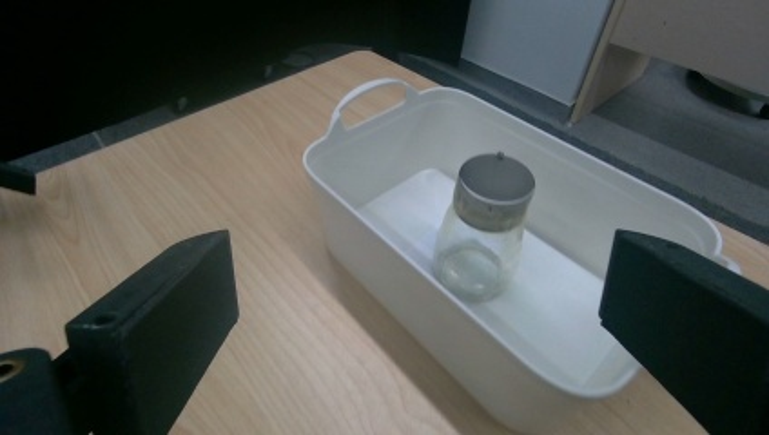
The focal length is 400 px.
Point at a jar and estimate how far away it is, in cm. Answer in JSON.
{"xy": [479, 240], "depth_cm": 27.3}
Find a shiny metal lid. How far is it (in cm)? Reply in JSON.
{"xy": [496, 182], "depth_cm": 26.1}
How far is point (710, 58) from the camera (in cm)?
113.3
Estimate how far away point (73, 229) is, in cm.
37.9
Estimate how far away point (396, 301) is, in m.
0.285
